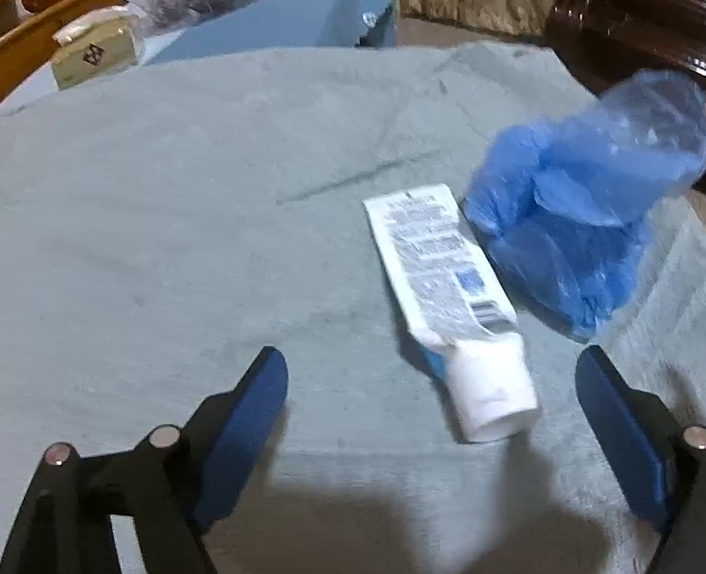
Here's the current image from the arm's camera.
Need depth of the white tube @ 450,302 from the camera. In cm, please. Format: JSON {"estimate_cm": 16.7}
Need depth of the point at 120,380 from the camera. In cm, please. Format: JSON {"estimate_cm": 16.6}
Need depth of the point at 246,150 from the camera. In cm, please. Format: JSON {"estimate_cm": 26.0}
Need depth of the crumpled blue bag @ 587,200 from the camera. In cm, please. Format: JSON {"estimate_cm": 13.1}
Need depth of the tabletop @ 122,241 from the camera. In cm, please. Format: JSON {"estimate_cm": 22.0}
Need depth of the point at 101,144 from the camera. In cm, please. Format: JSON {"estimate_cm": 29.3}
